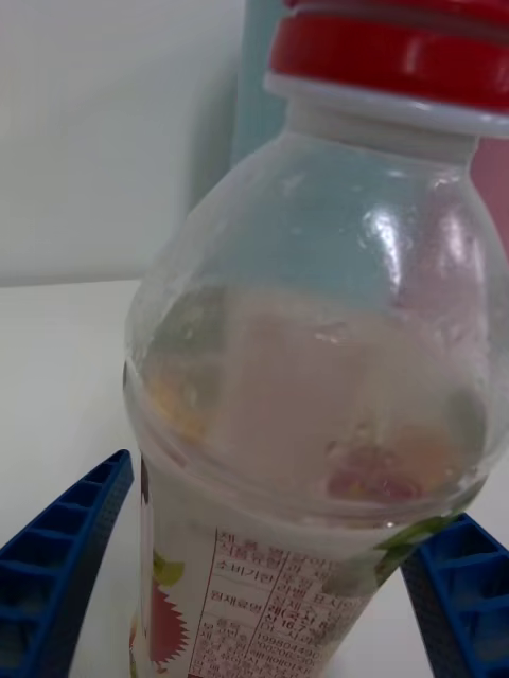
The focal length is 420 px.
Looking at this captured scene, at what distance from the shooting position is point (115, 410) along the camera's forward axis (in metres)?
0.247

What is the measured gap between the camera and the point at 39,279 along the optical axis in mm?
350

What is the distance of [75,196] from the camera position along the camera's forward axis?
1.075ft

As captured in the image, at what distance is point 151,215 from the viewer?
359mm

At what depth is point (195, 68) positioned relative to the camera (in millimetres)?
311

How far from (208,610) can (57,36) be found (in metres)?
0.339

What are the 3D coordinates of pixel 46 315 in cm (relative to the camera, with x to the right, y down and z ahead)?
(-15.7, -2.0, 31.4)

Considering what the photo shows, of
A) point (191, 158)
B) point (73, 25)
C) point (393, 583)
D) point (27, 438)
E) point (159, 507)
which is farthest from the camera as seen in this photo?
point (191, 158)

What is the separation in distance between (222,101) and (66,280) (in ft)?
0.649

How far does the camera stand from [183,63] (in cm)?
30.7

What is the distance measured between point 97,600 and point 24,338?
0.624 ft

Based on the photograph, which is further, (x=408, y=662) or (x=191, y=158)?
(x=191, y=158)

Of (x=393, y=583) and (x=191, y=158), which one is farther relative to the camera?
(x=191, y=158)

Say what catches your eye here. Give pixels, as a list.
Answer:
- PET bottle [306,349]

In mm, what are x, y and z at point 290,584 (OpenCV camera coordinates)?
(6, 39, 66)

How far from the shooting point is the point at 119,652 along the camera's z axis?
0.488 ft

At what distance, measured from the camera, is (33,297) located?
0.331 metres

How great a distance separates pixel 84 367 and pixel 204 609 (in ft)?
0.733
